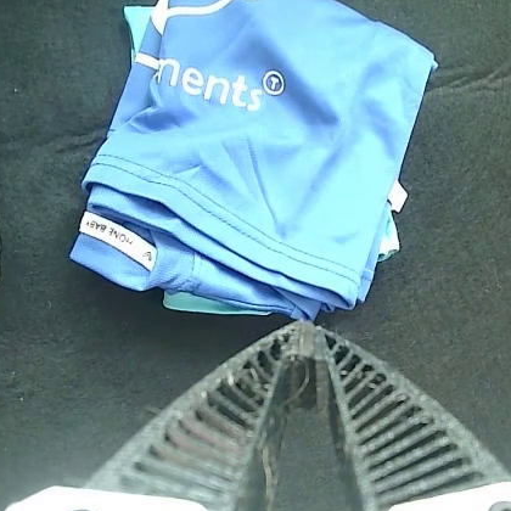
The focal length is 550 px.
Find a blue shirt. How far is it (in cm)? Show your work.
Pixel: (263, 153)
Endpoints: (119, 102), (390, 198)
Apparent size = sqrt((390 - 119)**2 + (198 - 102)**2) = 288 px
Physical size ~ 16.0 cm
Distance = focal length * physical size / apparent size = 550 * 16.0 / 288 = 30.6 cm
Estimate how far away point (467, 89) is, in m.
0.407
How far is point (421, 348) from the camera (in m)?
0.372
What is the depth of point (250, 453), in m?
0.091
